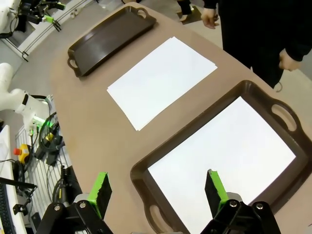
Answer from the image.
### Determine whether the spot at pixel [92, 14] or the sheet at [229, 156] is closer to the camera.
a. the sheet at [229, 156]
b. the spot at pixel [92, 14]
a.

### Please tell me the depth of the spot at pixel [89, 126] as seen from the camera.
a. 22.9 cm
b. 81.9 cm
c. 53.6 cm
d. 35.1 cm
c.

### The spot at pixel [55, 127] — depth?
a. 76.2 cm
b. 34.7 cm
a.

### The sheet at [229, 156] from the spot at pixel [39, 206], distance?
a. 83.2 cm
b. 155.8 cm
a.

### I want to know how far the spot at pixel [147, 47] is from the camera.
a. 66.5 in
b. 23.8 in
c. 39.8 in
b.

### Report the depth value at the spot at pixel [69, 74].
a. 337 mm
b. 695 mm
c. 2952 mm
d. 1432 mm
b.

